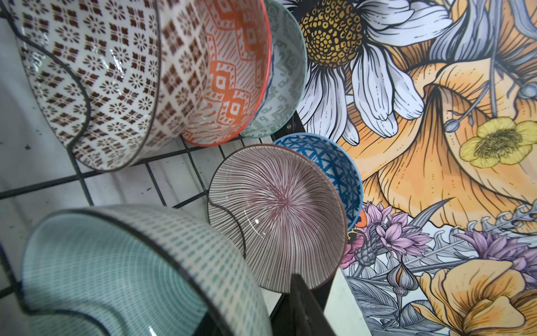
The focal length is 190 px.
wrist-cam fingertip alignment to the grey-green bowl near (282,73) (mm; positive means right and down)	(+23, -91)
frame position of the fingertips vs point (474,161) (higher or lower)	lower
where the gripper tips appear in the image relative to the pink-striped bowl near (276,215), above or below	below
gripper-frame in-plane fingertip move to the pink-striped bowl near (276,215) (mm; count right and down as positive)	(+16, +30)
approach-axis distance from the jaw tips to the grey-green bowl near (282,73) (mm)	162
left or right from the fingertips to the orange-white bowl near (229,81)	left
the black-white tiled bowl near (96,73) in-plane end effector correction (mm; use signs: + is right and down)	(-111, -90)
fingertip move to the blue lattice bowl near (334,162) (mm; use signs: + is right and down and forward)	(+81, -8, +129)
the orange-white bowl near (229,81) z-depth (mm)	184
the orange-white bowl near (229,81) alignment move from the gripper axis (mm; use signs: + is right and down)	(-30, -84)
